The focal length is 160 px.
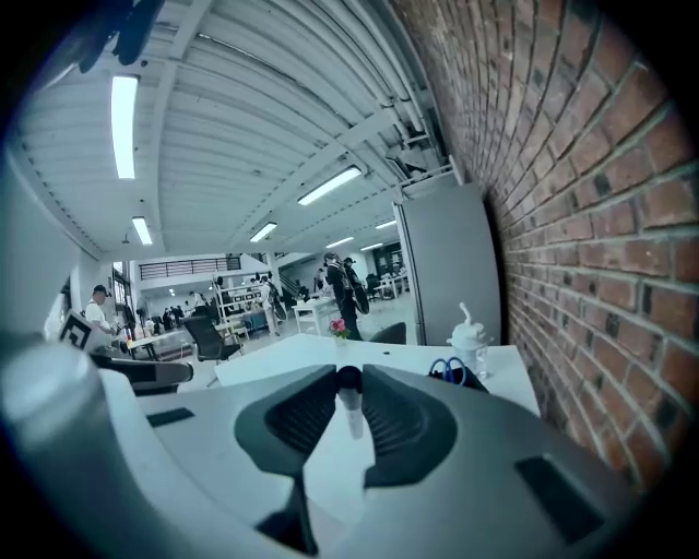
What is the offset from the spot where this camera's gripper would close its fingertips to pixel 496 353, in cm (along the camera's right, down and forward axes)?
(48.7, 18.7, 30.7)

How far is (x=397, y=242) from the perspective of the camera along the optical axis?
4430mm

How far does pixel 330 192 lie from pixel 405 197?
2.155 metres

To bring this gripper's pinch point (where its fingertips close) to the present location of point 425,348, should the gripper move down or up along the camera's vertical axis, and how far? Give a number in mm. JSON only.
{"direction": "down", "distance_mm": 224}

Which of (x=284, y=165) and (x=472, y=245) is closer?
(x=472, y=245)

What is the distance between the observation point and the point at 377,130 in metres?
1.560

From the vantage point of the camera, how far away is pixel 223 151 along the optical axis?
1428mm

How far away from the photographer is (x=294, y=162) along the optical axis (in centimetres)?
209.9

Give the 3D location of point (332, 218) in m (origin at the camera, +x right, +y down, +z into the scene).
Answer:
(-0.506, -1.729, 4.456)

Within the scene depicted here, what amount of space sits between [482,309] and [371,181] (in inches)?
127.22

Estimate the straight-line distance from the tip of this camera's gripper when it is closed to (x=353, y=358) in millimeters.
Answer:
618

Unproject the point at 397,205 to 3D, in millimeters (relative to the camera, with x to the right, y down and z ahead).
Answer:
(317, -511, 1052)

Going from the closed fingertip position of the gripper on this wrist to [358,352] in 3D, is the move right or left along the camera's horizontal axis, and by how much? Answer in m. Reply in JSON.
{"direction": "right", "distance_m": 0.044}

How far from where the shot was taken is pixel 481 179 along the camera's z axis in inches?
32.74

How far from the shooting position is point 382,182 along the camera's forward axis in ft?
10.476

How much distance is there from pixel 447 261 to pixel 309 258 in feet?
13.748

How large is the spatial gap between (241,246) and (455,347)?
5.160 m

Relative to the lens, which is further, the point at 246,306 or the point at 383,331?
the point at 246,306

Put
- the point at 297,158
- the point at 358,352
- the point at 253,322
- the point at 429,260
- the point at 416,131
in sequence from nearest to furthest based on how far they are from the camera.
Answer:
the point at 358,352 → the point at 429,260 → the point at 416,131 → the point at 297,158 → the point at 253,322

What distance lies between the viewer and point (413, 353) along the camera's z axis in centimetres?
59.9

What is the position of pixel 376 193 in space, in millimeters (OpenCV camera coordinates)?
(617, -2092, 3693)

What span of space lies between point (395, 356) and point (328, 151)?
2.531 metres

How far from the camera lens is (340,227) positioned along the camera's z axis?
465.9 centimetres

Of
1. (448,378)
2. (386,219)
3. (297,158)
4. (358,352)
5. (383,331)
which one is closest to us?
(448,378)

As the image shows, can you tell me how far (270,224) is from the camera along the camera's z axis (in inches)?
126.95

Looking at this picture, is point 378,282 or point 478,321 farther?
point 378,282

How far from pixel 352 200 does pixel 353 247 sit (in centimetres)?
136.8
